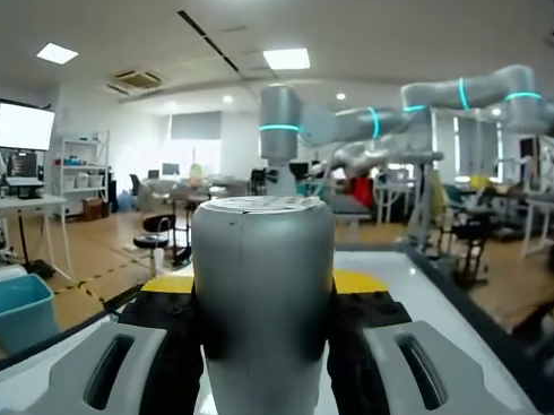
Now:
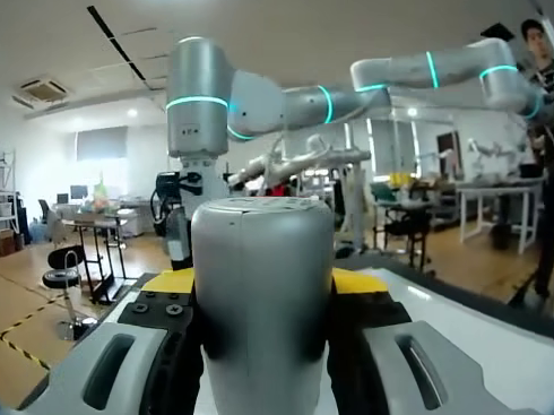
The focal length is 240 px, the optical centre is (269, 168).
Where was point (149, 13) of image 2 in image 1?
[238, 14]
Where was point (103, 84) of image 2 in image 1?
[198, 74]
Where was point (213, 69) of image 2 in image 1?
[288, 106]
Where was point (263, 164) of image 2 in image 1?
[342, 158]
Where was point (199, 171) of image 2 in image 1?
[277, 169]
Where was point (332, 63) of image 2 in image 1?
[416, 60]
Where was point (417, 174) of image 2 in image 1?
[498, 179]
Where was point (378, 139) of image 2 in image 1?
[462, 138]
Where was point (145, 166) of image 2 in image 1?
[239, 148]
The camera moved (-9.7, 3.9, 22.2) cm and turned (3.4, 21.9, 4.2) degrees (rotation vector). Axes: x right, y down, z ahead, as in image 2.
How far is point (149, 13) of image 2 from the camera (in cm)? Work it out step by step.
In image 1: (238, 14)
Lens distortion: too large to triangulate
Depth ≈ 175.7 cm
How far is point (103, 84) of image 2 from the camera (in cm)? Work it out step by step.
In image 1: (198, 74)
Lens distortion: too large to triangulate
Depth ≈ 290.8 cm
